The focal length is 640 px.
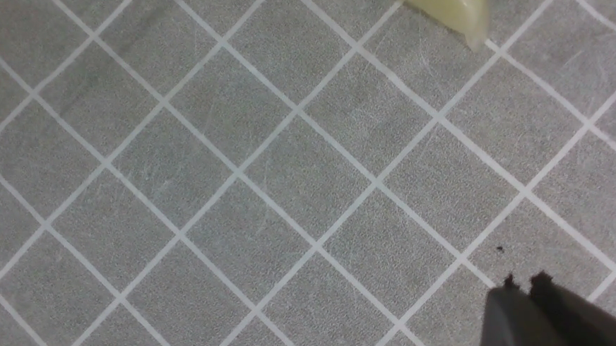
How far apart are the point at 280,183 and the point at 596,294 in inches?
5.66

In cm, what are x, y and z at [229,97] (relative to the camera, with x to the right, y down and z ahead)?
(-3.6, -3.5, 29.0)

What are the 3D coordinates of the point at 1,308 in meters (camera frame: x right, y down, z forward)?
(-0.141, 0.062, 0.287)

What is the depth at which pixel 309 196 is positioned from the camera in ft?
0.930

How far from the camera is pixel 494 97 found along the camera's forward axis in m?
0.297

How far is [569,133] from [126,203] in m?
0.201

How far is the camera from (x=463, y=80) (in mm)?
299

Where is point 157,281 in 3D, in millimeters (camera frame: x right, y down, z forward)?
(-67, 49, 283)

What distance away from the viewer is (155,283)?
0.283 m

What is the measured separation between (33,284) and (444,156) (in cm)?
19.6

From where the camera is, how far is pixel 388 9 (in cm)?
29.2

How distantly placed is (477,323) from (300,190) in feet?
0.313

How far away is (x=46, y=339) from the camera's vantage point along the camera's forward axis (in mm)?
284

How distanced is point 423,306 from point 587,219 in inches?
3.21

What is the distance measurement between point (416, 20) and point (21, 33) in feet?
0.610

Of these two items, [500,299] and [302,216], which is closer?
[500,299]

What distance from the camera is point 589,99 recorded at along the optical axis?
29.5 centimetres

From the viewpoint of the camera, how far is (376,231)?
28.1cm

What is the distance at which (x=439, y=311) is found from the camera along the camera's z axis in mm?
279

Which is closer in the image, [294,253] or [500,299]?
[500,299]
